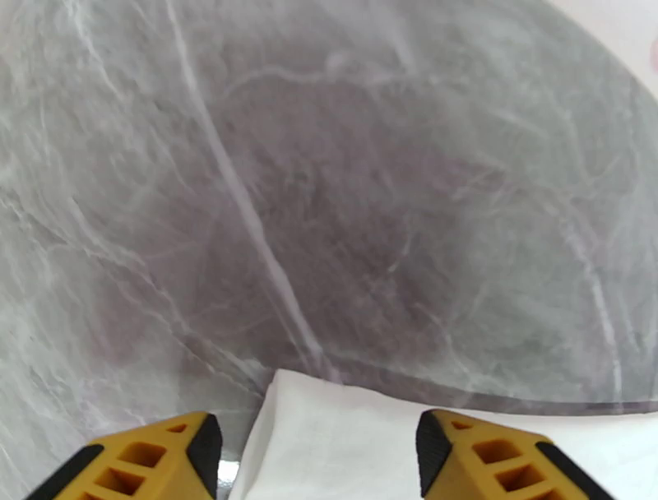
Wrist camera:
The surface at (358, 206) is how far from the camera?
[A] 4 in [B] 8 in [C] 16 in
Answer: [A] 4 in
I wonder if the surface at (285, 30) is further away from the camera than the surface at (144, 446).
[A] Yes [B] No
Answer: [A] Yes
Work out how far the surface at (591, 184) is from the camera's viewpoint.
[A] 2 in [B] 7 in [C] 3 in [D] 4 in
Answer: [D] 4 in
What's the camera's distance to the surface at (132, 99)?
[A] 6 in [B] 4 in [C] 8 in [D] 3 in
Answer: [B] 4 in
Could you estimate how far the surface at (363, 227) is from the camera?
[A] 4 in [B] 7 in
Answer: [A] 4 in
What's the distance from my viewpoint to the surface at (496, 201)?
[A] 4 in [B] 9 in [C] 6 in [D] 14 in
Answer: [A] 4 in
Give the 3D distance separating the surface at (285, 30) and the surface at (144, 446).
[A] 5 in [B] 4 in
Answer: [A] 5 in
